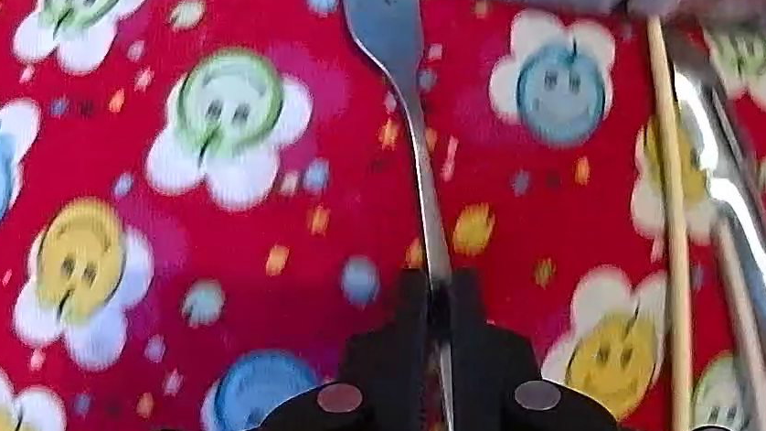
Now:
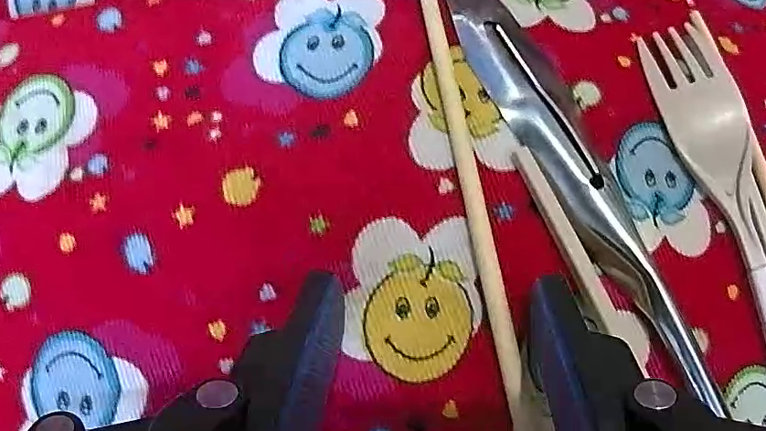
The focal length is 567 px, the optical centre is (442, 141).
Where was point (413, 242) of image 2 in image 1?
[623, 300]
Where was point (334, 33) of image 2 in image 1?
[571, 74]
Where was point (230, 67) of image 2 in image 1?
[466, 90]
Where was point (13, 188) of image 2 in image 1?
[204, 183]
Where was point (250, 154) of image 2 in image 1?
[484, 194]
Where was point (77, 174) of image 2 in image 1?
[290, 182]
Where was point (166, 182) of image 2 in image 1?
[393, 209]
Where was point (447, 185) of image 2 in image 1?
[658, 250]
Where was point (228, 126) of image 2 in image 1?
[462, 159]
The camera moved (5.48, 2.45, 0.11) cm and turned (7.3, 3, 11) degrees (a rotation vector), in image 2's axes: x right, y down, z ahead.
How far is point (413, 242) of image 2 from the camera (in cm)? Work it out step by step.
Match in image 1: (623, 300)
Lens distortion: too large to triangulate
Estimated depth ≈ 13.2 cm
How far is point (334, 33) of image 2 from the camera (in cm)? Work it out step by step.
Match in image 1: (571, 74)
Lens distortion: small
Corrected for the turn = (571, 74) rotated by (-7.3, -3, -11) degrees = (531, 126)
Disparity in x = 531 − 334 = 197 px
Pixels from centre = 531 − 442 = 89 px
Depth = (focal length × move right − pixels from centre × move ahead) ÷ disparity = (567 × 5.48 − 89 × 0.11) ÷ 197 = (3107.16 − 9.79) ÷ 197 = 3097.37 ÷ 197 = 15.7 cm
